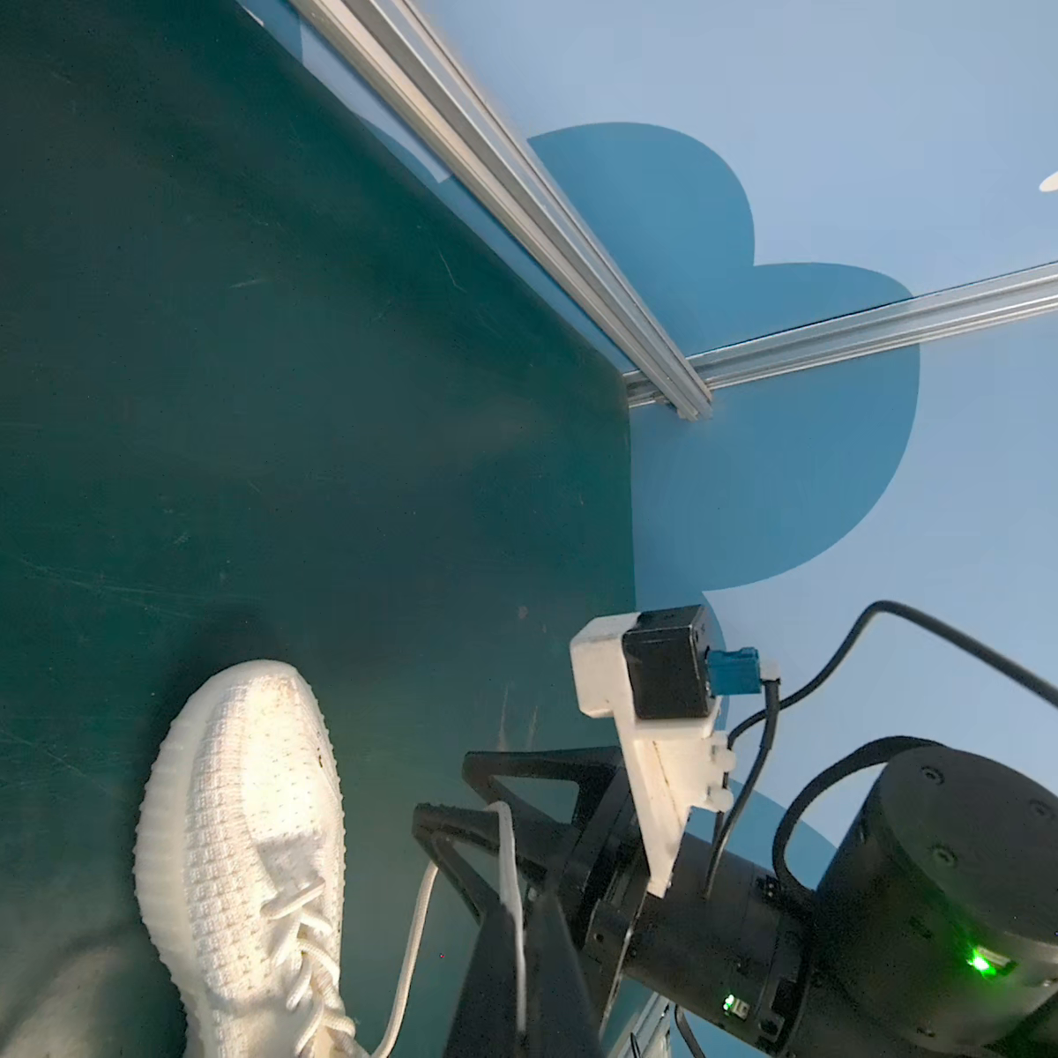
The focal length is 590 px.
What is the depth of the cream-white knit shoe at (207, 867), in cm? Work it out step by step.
True span ≈ 8.4 cm
Opposite edges: (134, 874), (343, 856)
Apparent span = sqrt((343 - 134)^2 + (874 - 856)^2) = 210 px
Distance from the camera = focal length * true span / apparent span = 590 * 8.4 / 210 = 23.6 cm
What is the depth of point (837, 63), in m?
0.357
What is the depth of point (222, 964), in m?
0.222
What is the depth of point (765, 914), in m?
0.216
